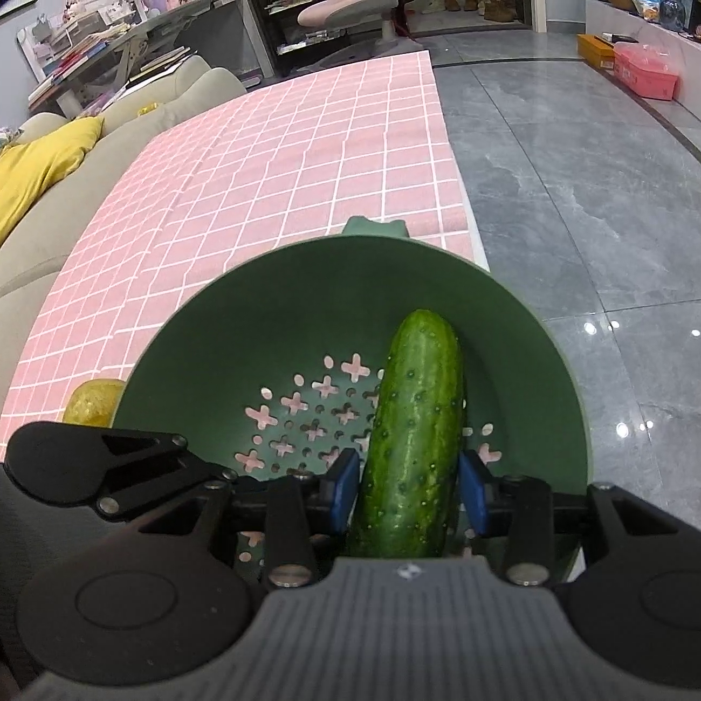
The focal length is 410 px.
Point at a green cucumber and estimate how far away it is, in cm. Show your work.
Pixel: (416, 431)
Edges: (372, 429), (462, 449)
Apparent size = sqrt((462 - 372)**2 + (449 - 429)**2) = 92 px
True size ~ 3.3 cm
Depth = focal length * true size / apparent size = 410 * 3.3 / 92 = 14.7 cm
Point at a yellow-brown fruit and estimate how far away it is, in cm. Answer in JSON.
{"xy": [93, 406], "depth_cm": 19.9}
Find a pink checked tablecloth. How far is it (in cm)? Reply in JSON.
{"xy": [287, 151], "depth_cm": 42.4}
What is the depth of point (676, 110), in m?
1.103
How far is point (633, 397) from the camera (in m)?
0.613
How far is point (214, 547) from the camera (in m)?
0.064
